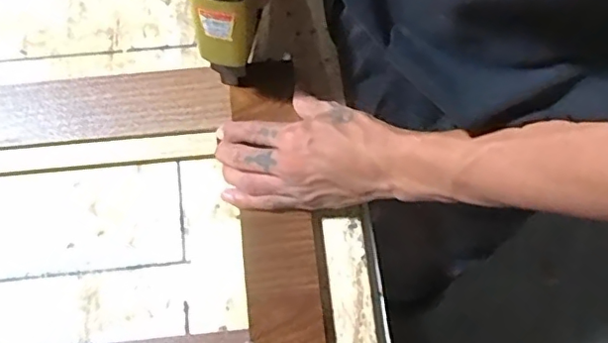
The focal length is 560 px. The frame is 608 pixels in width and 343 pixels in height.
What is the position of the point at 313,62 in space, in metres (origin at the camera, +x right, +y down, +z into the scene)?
(0.008, -0.102, 0.533)

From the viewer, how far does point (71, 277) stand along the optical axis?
0.46 metres

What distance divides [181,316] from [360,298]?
15.0cm

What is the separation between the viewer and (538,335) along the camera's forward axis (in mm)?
1305

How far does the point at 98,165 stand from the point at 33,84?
0.10 meters

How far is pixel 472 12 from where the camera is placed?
302 mm

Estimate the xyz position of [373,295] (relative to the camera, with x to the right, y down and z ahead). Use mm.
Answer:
(58, 105, 479)

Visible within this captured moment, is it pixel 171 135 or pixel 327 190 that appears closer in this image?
pixel 327 190

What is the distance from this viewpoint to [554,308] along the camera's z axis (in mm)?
1313

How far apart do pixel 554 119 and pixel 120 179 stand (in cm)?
34.7

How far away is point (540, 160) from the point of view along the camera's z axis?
1.122 feet

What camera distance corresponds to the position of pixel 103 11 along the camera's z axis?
0.54m

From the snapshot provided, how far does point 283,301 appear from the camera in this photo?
0.45 metres

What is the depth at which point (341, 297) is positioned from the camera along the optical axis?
473mm

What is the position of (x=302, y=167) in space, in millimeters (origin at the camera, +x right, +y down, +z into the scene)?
(-2, -3, 433)

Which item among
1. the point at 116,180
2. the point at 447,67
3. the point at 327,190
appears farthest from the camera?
the point at 116,180

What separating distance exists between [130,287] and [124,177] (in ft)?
0.32

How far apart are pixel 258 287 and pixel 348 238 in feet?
0.29

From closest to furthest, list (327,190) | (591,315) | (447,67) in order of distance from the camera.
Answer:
(447,67) → (327,190) → (591,315)

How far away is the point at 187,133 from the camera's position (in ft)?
1.61

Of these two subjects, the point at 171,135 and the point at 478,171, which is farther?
the point at 171,135

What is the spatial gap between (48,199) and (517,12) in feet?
1.30

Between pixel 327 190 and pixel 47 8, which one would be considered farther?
pixel 47 8
